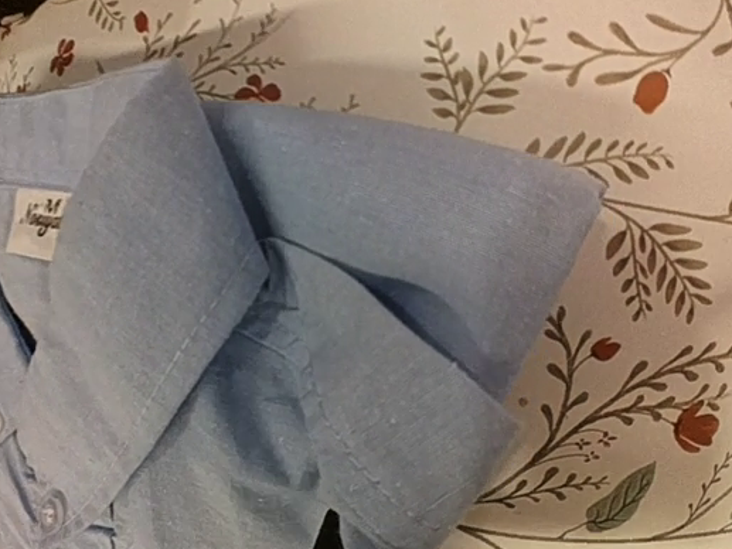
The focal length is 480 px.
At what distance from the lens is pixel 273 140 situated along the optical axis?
98mm

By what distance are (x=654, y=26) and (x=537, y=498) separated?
0.119 meters

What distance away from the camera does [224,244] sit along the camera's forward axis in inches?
3.82

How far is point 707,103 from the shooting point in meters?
0.087

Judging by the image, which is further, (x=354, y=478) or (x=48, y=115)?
(x=48, y=115)

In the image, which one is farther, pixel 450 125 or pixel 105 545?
pixel 105 545

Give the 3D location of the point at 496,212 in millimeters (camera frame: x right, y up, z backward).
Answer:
(24, 11, -86)

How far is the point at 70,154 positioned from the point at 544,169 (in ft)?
0.391

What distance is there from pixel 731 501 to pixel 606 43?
11.8 centimetres

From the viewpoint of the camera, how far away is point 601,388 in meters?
0.102

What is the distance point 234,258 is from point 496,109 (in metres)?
0.068

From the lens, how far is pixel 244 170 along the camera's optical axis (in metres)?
0.101

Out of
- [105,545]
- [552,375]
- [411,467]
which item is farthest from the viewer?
[105,545]

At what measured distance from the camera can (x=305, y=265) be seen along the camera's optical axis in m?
0.098

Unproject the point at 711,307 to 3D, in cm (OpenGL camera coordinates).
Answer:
(7.9, -0.7, -9.1)

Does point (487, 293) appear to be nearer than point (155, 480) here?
Yes

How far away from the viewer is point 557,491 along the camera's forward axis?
107mm

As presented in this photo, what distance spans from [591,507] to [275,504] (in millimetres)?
80

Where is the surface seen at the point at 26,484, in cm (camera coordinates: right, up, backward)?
(-14.4, -8.9, -15.6)

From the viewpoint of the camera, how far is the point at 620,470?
0.101 metres

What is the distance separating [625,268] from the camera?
9.8 centimetres

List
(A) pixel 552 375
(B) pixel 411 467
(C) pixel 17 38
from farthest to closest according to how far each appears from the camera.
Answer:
1. (C) pixel 17 38
2. (A) pixel 552 375
3. (B) pixel 411 467

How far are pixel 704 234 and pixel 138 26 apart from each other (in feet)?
0.594
